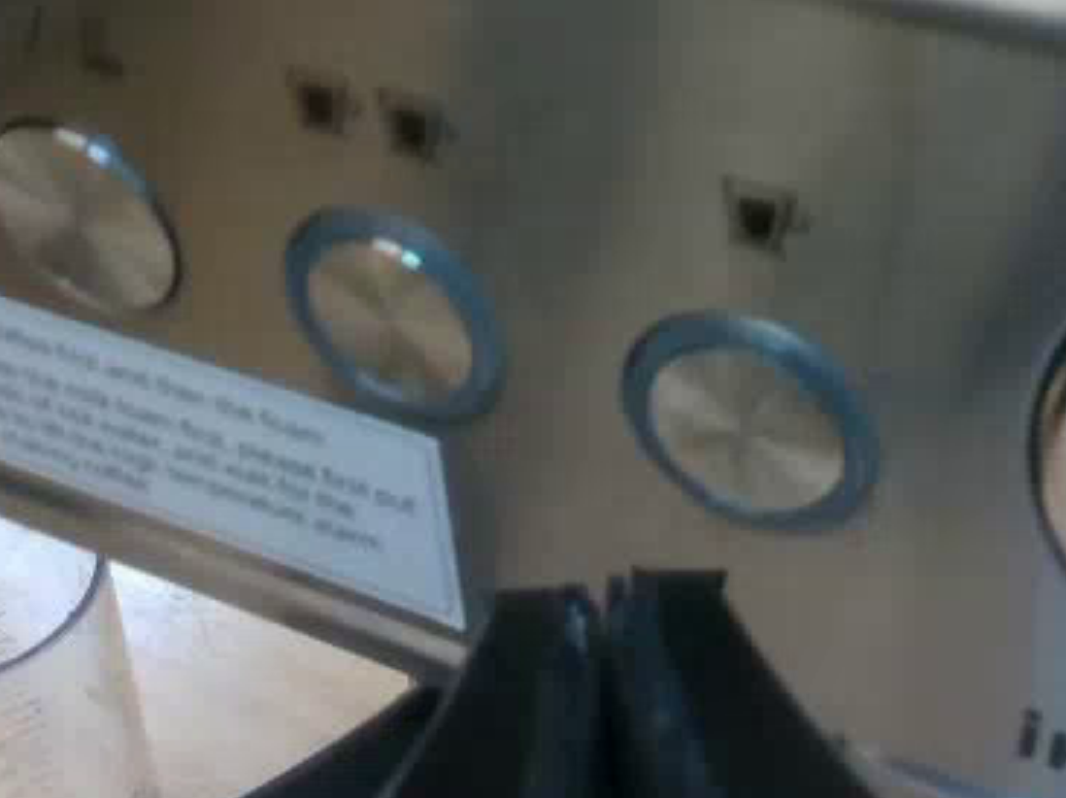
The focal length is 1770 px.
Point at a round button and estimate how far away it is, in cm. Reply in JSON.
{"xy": [71, 199], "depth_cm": 15.0}
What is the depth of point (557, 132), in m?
0.122
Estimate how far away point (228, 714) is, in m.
0.440
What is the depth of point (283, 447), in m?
0.158
